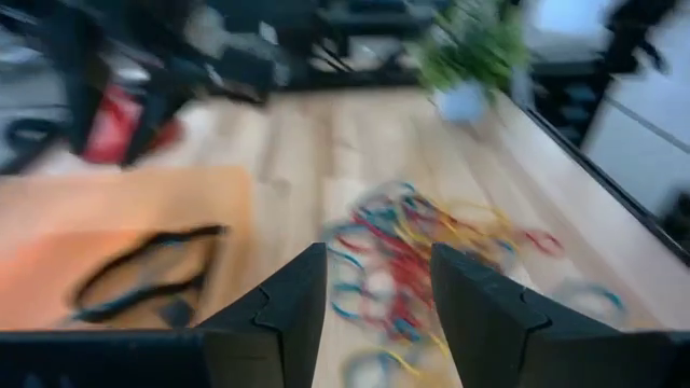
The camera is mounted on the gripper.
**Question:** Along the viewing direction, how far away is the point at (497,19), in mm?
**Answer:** 471

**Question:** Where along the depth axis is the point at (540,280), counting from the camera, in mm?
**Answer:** 296

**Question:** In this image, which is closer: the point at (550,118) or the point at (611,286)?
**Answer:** point at (611,286)

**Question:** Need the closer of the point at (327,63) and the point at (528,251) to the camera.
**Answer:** point at (528,251)

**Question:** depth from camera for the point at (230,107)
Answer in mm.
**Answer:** 605

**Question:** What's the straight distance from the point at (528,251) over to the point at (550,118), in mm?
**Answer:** 484

